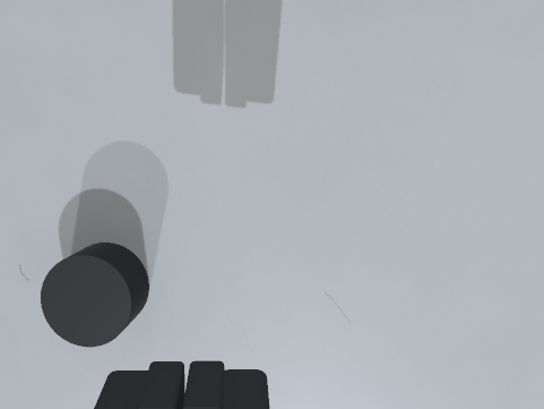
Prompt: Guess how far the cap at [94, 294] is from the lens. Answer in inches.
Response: About 6.5 inches.

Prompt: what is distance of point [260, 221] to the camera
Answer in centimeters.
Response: About 17.7 centimeters.

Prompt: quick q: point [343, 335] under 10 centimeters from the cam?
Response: No.

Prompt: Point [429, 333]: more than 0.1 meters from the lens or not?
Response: Yes.

